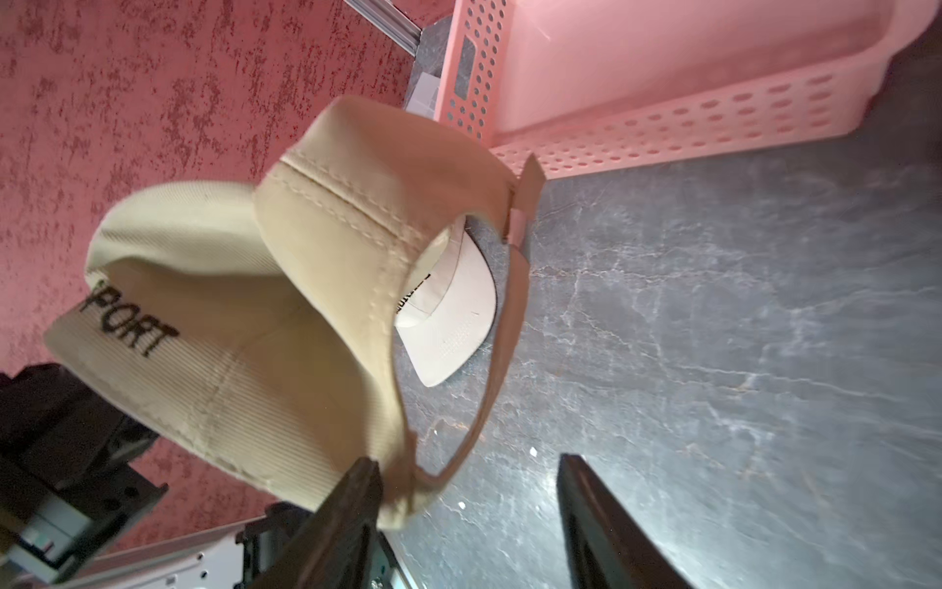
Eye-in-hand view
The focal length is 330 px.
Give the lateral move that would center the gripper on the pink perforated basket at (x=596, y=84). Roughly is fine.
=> right 5 in
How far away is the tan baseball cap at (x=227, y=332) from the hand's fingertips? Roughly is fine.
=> 4 in
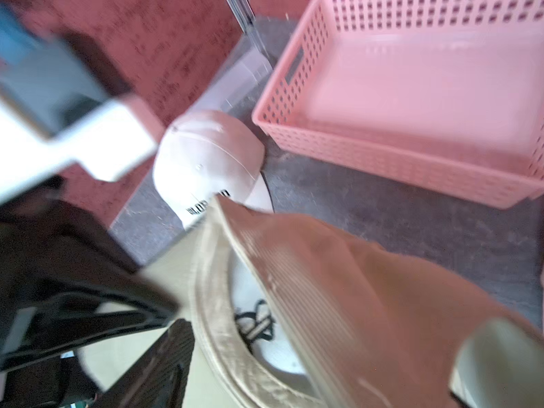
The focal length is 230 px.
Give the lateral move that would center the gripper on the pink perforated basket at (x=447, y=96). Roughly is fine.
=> right 9 in
